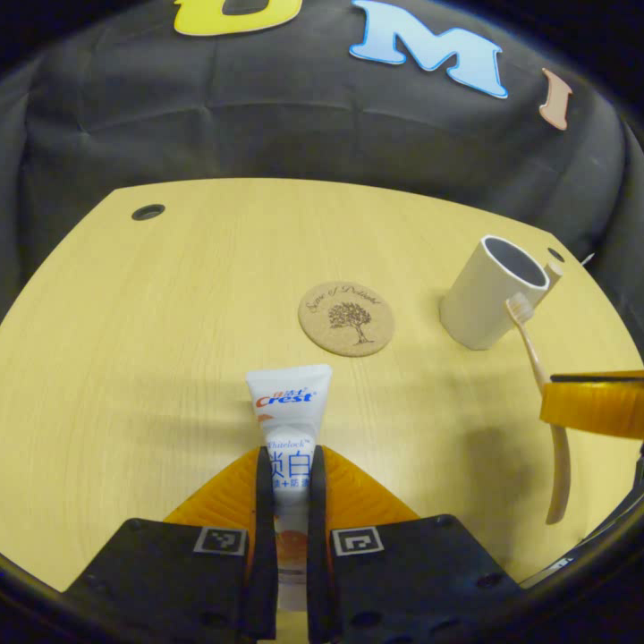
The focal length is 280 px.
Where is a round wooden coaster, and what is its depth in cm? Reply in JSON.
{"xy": [345, 311], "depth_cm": 29.6}
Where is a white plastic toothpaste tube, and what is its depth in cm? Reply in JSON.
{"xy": [293, 423], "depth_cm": 14.1}
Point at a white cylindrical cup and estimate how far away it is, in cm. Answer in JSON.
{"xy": [500, 274], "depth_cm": 19.9}
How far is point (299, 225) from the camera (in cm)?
42.4
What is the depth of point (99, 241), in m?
0.39
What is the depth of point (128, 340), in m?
0.26
